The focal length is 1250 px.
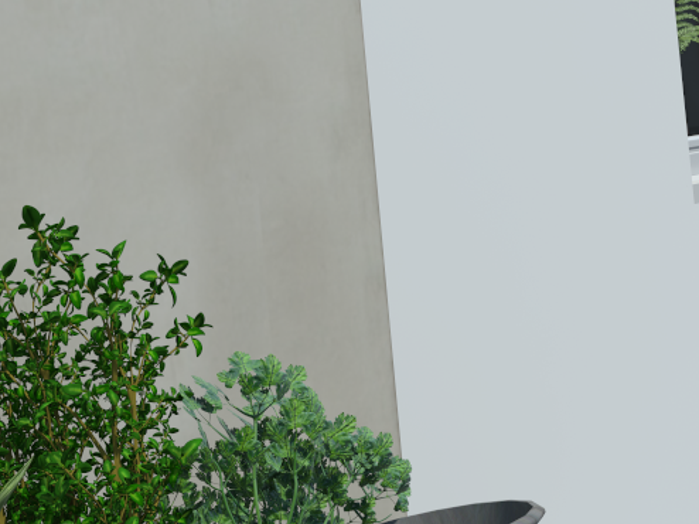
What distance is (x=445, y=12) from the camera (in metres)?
2.04

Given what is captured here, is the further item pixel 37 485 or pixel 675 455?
pixel 675 455

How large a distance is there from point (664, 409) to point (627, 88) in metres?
0.60

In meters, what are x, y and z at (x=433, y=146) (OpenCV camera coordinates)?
(0.14, -0.19, 2.03)

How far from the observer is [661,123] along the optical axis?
2389 mm

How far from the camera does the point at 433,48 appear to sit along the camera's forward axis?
2.02 m

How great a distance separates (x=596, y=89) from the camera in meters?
2.27

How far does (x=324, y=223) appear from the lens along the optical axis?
1792 millimetres

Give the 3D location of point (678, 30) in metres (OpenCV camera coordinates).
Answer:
(0.71, -0.49, 2.63)

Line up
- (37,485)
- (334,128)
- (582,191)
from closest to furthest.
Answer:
(37,485), (334,128), (582,191)

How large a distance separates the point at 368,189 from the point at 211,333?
33cm

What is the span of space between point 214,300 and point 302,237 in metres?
0.16

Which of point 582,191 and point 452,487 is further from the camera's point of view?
point 582,191

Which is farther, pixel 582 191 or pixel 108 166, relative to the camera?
pixel 582 191

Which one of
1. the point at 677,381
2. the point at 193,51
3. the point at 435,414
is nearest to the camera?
the point at 193,51

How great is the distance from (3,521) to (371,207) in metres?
1.29

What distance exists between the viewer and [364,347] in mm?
1848

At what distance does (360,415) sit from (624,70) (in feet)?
2.94

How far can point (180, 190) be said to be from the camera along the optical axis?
1.64 meters

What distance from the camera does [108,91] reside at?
1.57 metres

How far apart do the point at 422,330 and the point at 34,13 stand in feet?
2.75

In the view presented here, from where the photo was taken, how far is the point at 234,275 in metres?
1.70

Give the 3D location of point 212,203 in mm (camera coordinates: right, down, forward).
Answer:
(-183, -79, 1676)
